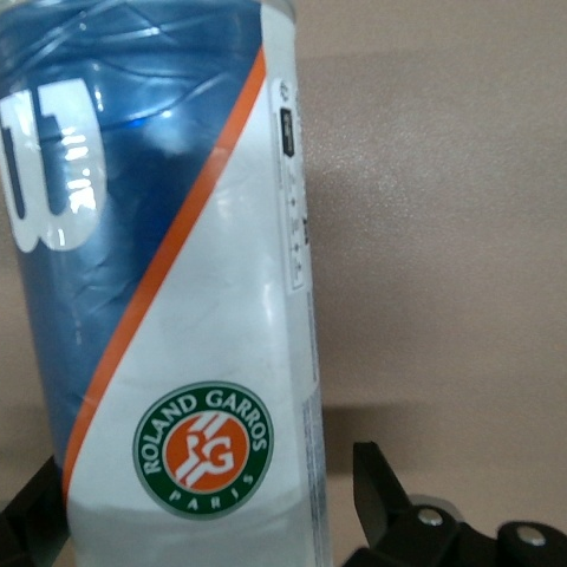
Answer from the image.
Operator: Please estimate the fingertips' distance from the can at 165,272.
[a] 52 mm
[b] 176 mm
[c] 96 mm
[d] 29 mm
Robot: [c] 96 mm
